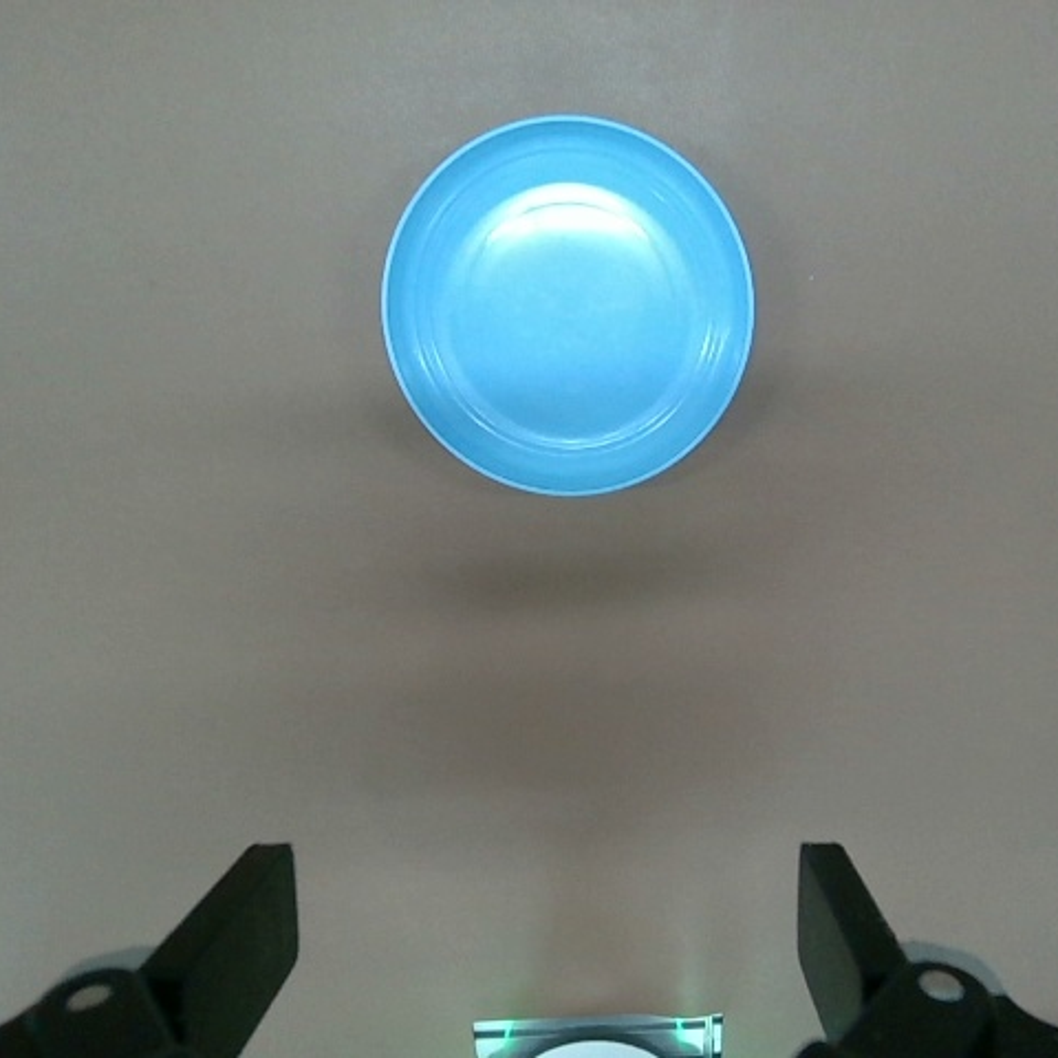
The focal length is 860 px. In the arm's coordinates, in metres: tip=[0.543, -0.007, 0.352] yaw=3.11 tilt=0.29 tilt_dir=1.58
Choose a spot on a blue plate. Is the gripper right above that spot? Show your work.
Blue plate: pixel (569, 287)
Going straight down, the gripper lands at: (576, 421)
Error right in the image ≈ -0.001 m
Error up in the image ≈ 0.075 m
Image right, in the arm's axes = (cos(yaw), sin(yaw)) = (cos(3.11), sin(3.11)) = (-1.000, 0.032)
Image up, in the arm's axes = (-sin(yaw), cos(yaw)) = (-0.032, -1.000)
Move = error right × image right + error up × image up = -0.001 × (-1.000, 0.032) + 0.075 × (-0.032, -1.000) = (-0.001, -0.075) m
Target = tip + move = (0.543, -0.007) + (-0.001, -0.075) = (0.542, -0.082) m
Distance to move = √((-0.001)² + (-0.075)²) = 0.075 m
Lined up (within 0.02 m)? 0.075 ≥ 0.02, so no
